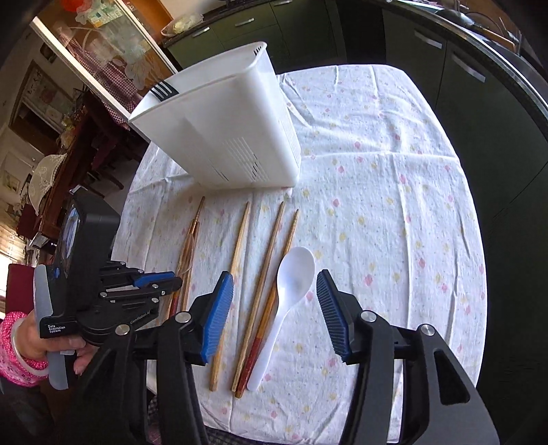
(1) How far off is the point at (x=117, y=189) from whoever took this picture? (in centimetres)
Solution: Around 182.4 cm
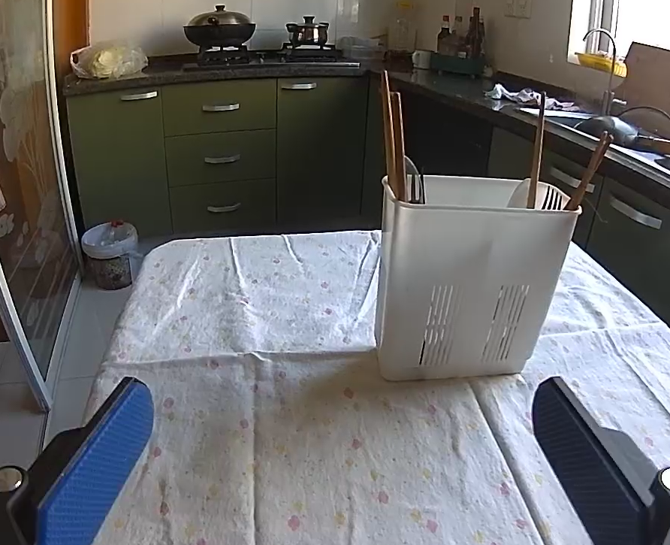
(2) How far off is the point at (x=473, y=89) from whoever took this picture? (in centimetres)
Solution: Around 147.5 cm
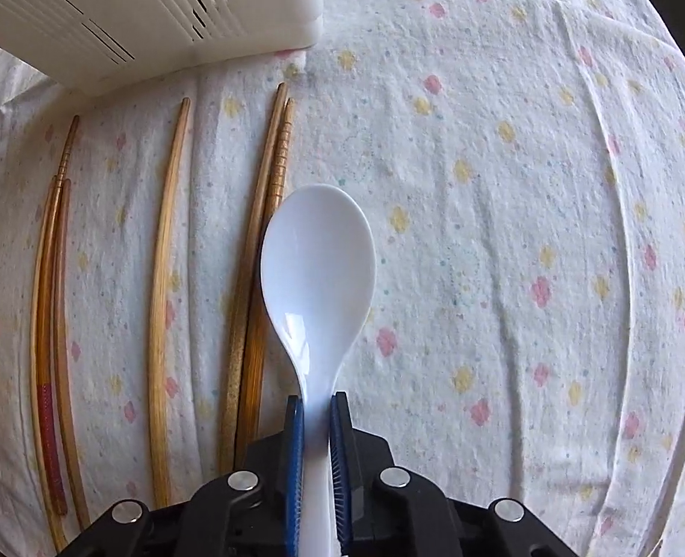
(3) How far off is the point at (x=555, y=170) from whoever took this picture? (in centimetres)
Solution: Around 12.7 cm
